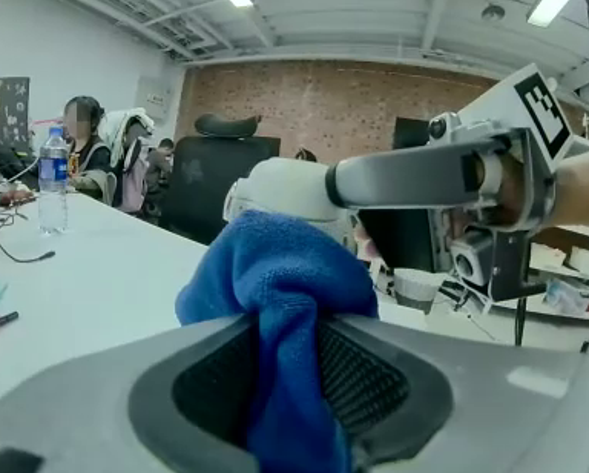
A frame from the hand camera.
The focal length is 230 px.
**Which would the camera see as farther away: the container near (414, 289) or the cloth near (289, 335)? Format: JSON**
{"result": "container"}

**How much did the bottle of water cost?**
Can't tell from the photo.

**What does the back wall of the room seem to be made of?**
The back wall seems to be made of brick.

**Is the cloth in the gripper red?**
No, the cloth held by the gripper is blue.

